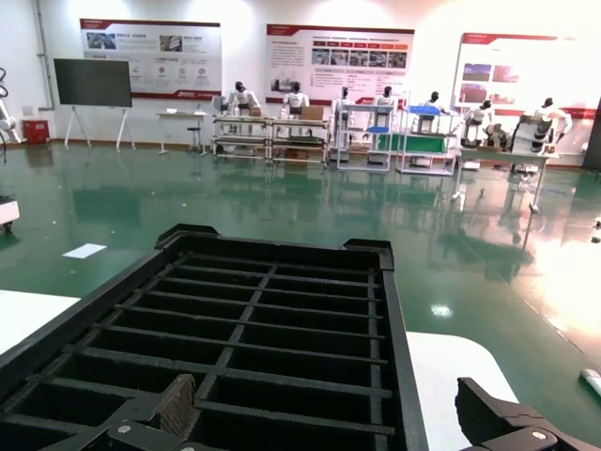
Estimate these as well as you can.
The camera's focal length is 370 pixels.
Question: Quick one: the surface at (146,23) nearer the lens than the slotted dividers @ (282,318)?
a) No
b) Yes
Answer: a

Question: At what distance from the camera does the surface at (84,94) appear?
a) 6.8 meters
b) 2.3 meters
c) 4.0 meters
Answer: a

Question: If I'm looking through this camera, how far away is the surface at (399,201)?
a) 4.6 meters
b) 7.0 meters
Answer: a

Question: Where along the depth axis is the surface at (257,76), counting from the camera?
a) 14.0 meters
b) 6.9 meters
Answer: b

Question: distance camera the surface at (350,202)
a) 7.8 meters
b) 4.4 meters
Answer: b

